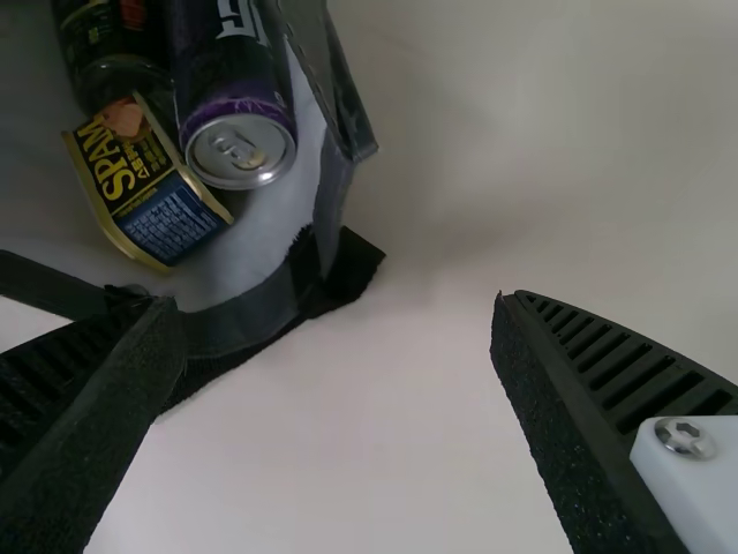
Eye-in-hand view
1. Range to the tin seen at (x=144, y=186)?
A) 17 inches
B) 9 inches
B) 9 inches
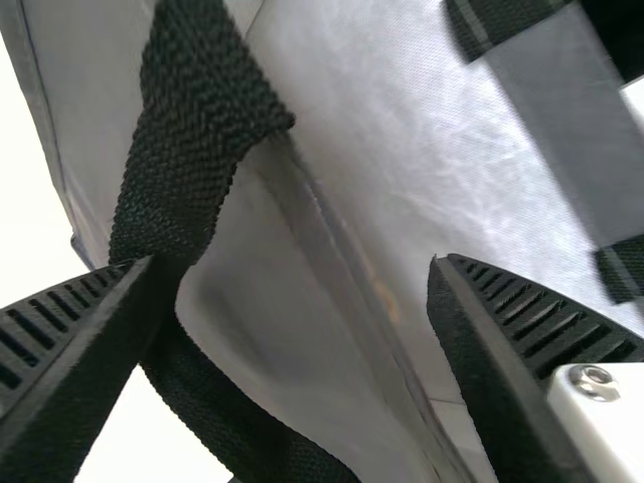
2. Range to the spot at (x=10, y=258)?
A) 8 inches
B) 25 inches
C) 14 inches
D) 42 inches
C) 14 inches
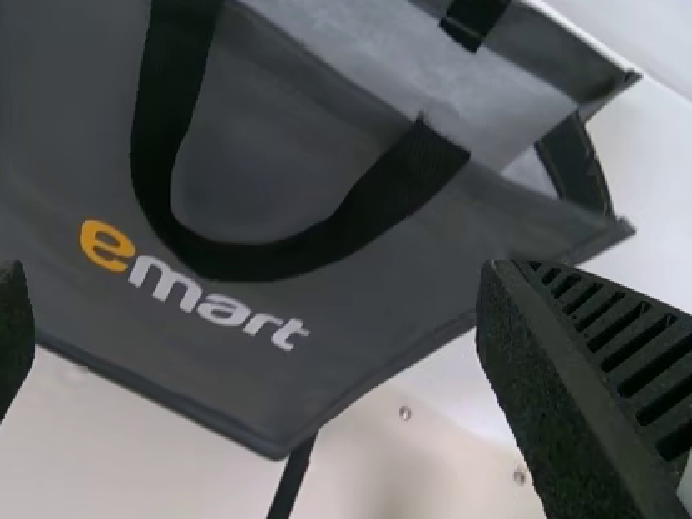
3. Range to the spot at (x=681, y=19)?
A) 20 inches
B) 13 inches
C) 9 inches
A) 20 inches
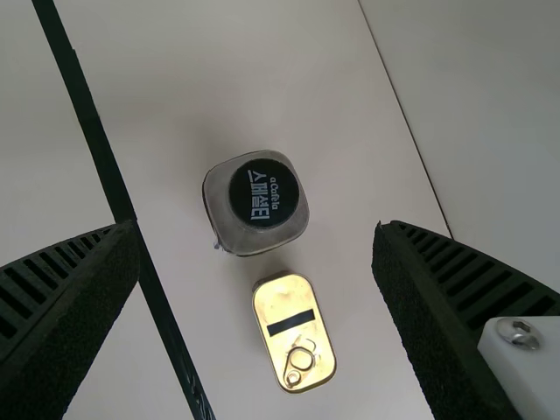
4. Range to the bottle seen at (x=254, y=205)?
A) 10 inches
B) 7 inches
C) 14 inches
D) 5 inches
B) 7 inches
